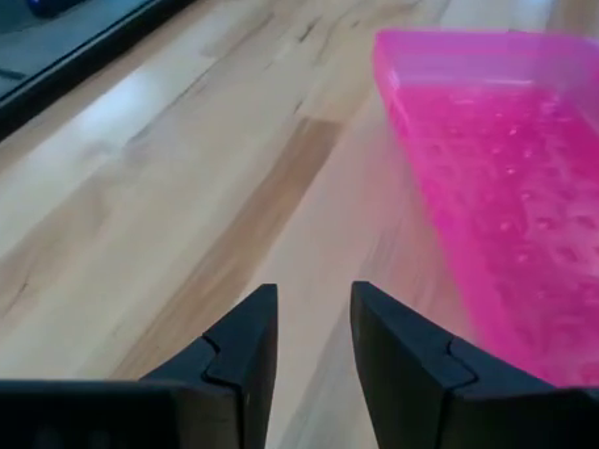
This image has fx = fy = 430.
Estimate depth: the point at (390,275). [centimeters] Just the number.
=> 18.8
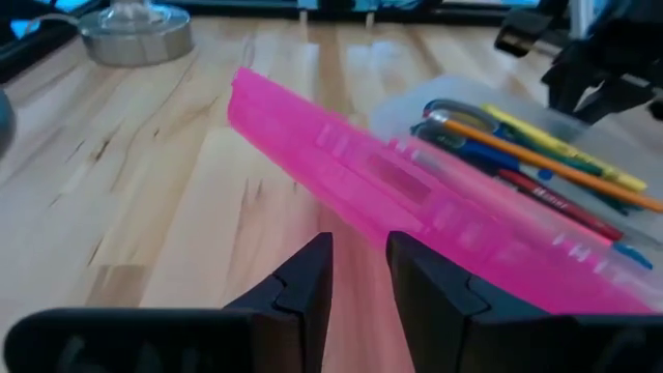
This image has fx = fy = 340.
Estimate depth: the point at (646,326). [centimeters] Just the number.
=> 3.4
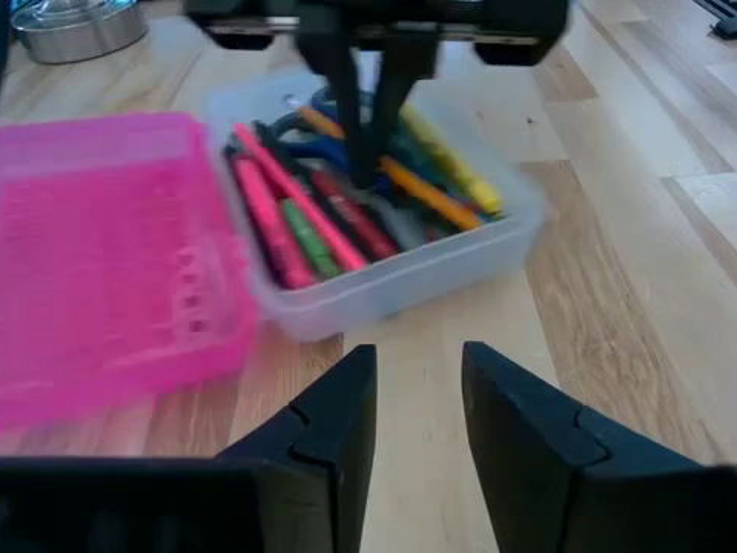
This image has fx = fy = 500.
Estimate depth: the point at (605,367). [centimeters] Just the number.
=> 19.8
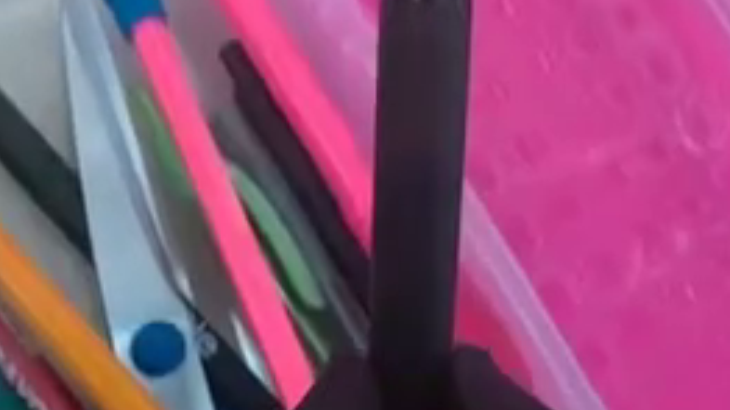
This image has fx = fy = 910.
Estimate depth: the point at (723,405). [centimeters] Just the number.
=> 22.4
